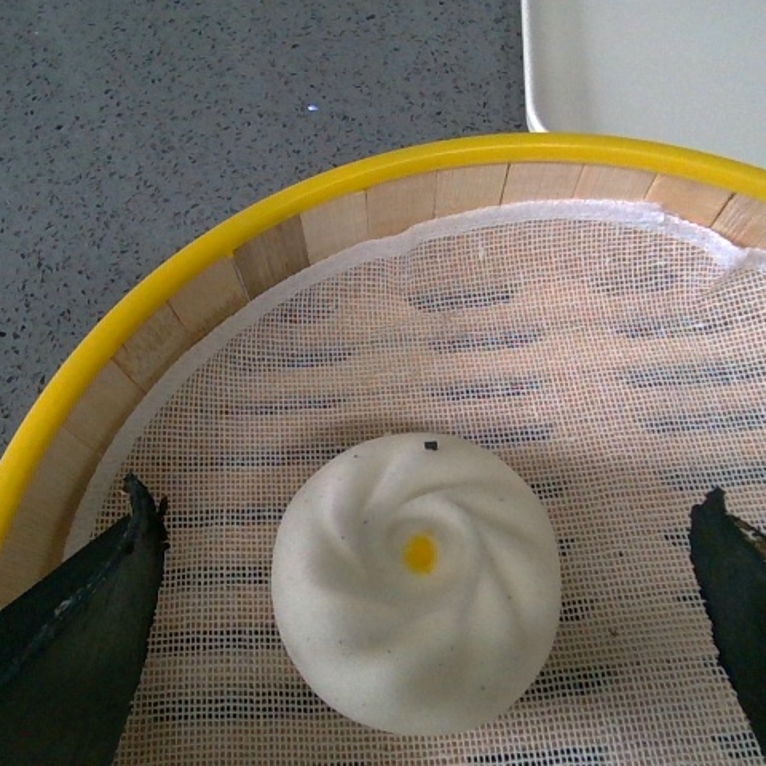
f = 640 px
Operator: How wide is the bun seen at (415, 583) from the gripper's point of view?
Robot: 5.3 centimetres
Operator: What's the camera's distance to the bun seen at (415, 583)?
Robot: 10.6 centimetres
